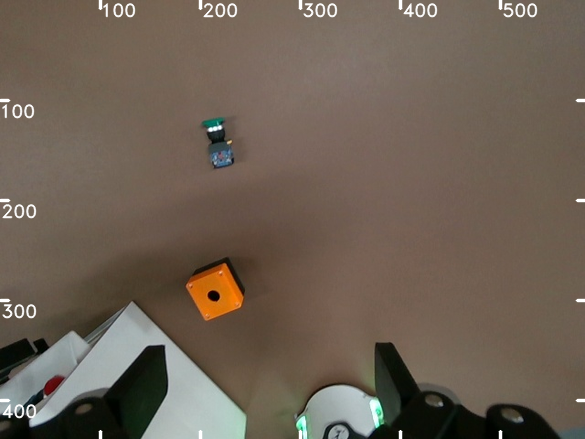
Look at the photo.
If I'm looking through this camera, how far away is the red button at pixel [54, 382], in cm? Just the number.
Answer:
48.8
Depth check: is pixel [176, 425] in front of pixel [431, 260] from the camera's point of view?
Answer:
Yes.
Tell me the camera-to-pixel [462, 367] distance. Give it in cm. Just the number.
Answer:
72.9
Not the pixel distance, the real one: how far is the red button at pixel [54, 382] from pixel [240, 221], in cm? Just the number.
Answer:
36.1
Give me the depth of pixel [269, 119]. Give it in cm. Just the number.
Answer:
59.2
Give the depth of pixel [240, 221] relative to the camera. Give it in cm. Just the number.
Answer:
64.3
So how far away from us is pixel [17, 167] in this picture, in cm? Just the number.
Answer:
61.3
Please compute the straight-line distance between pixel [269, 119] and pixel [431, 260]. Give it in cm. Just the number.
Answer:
39.4
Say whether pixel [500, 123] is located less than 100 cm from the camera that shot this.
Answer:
Yes.
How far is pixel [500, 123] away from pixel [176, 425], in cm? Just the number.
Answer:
73.6
